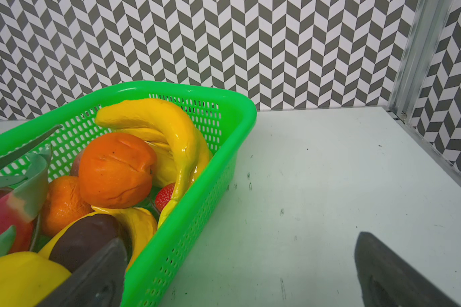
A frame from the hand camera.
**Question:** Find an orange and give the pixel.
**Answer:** column 116, row 168

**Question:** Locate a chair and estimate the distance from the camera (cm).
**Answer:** The camera can't see the chair from here.

